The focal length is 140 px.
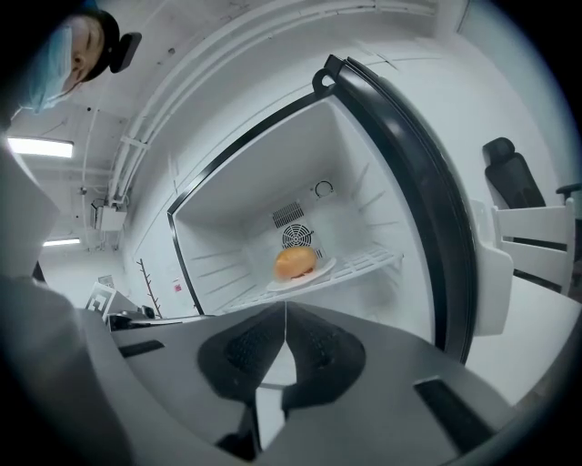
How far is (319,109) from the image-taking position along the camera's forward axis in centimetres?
15.1

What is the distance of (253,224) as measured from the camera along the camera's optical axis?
0.424 metres

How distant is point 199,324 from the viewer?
0.064 metres

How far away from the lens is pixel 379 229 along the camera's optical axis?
0.215 meters

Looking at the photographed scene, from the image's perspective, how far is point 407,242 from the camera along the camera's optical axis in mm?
134

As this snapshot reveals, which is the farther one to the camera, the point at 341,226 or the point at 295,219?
the point at 295,219

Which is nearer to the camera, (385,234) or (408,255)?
(408,255)

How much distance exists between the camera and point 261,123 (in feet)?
0.559

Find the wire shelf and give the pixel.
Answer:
(375, 262)

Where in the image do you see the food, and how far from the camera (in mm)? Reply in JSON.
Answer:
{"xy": [295, 262], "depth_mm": 261}

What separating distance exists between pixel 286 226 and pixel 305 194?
0.102 metres

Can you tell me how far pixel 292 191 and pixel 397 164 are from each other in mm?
288

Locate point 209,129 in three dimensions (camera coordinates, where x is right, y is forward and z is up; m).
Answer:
(-0.783, 1.072, 1.049)

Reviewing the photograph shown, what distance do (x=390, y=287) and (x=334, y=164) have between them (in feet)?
1.012

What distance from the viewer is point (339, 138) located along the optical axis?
7.43 inches

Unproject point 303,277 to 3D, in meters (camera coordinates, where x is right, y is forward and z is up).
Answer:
(0.030, 0.263, -0.084)

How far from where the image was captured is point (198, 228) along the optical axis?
0.304 meters

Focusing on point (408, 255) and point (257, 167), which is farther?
point (257, 167)

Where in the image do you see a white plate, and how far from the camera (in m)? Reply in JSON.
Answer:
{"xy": [326, 270], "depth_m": 0.247}

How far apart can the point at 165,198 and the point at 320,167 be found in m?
1.959
